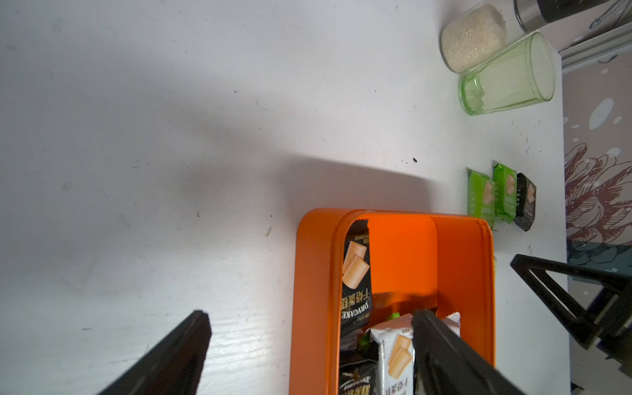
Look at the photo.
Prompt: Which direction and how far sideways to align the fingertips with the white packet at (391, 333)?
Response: 2.6 in to the right

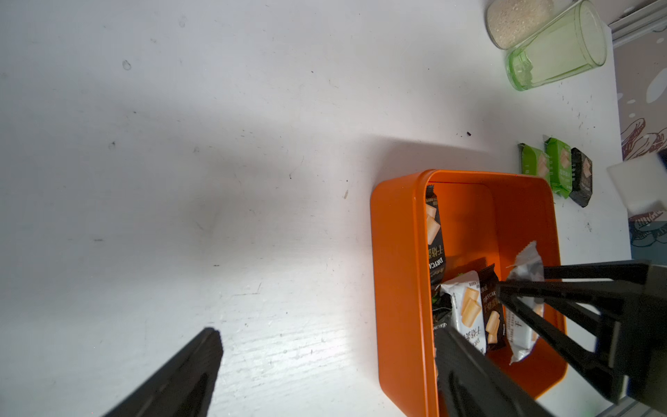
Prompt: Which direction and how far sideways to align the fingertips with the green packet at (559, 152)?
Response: 13.5 in to the right

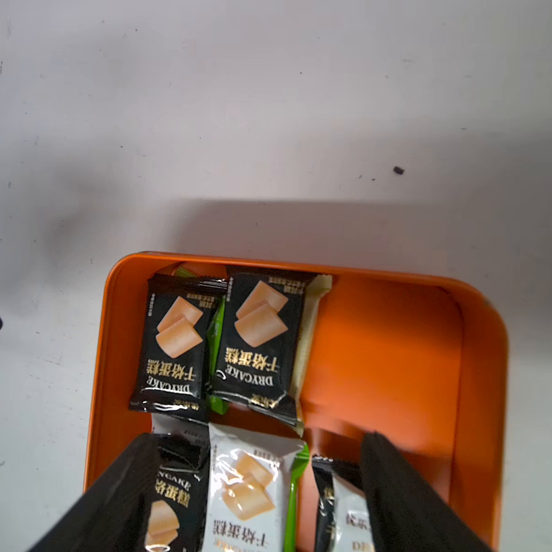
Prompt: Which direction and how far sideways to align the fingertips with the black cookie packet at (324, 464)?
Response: 1.4 in to the right

